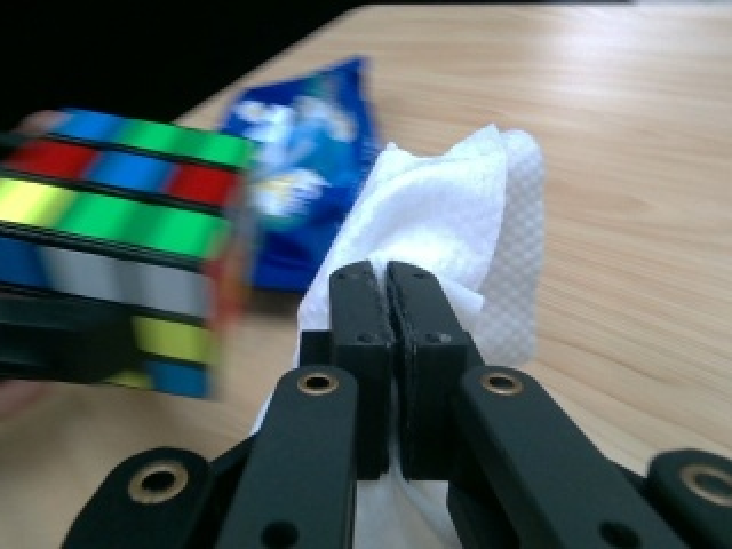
How far is the white tissue near (449,216) to the surface at (428,142)? [mm] Number only.
Answer: 246
Which of the surface at (511,264) and the surface at (428,142) is the camera farther from?
Answer: surface at (428,142)
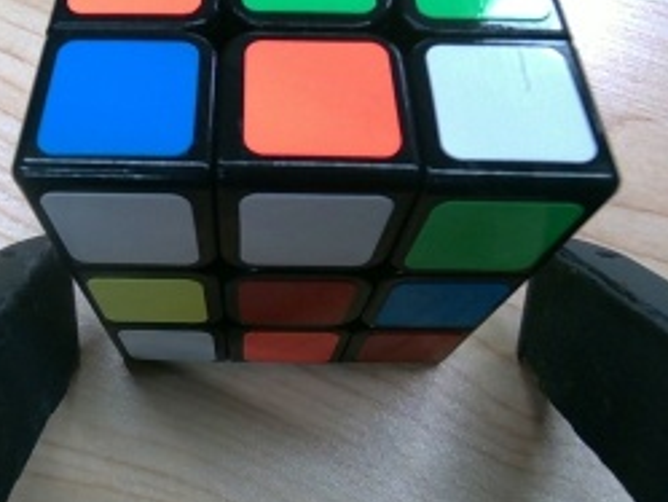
How far is the cube near (315,111) to the surface at (186,452)? [mm] Number only.
Answer: 66
Which of the surface at (186,452) and the surface at (156,296) is the camera farther from?
Answer: surface at (186,452)
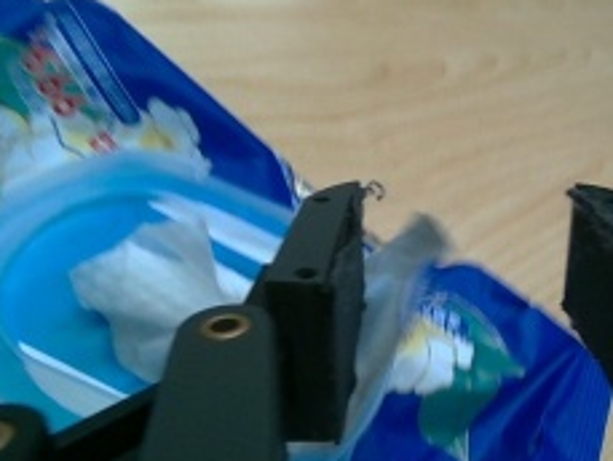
How far is the surface at (309,258) to the wet-wipe pouch near (44,250)? [mm] Number only.
Answer: 80
Which of the surface at (202,20) and the wet-wipe pouch near (44,250) is the camera farther from?
Answer: surface at (202,20)
